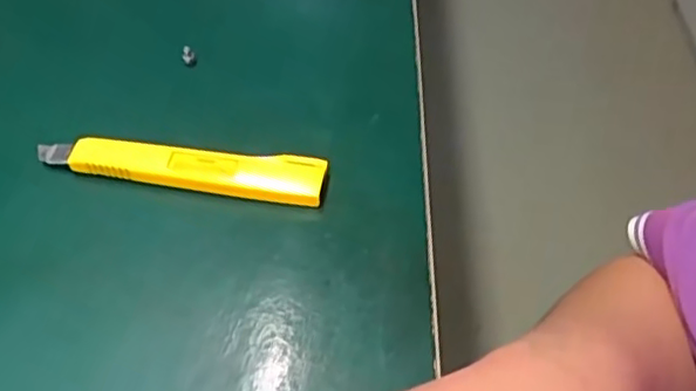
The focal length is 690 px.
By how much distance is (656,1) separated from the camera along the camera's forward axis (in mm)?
1263

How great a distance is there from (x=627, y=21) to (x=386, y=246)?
1149mm

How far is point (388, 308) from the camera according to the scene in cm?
27.1

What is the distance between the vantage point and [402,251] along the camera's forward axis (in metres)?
0.289

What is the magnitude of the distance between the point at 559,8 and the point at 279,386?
1144 mm

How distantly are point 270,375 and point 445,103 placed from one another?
124.0cm

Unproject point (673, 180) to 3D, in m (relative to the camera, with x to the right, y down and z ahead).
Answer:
(0.698, -0.031, 1.490)

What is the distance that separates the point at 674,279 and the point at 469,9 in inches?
41.19

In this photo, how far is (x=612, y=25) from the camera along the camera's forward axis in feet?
4.121

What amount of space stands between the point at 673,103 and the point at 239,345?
1.320m

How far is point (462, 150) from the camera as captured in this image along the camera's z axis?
5.014 feet

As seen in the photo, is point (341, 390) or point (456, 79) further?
point (456, 79)

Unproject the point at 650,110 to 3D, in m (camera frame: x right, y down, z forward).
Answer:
(0.608, -0.171, 1.394)

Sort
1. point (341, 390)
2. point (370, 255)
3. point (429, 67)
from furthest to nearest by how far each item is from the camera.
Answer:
point (429, 67) > point (370, 255) > point (341, 390)

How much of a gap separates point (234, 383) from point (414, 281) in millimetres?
80

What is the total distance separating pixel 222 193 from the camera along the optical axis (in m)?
0.303

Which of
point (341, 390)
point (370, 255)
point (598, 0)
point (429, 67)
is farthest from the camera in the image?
point (429, 67)

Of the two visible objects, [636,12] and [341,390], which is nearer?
[341,390]

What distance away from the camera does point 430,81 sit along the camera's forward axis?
1406 millimetres

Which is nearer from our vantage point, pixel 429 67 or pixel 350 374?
pixel 350 374

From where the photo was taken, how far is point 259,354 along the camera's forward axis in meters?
0.261

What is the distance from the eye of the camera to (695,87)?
1337mm

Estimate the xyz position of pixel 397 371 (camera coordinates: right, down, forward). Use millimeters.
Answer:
(18, 65, 257)
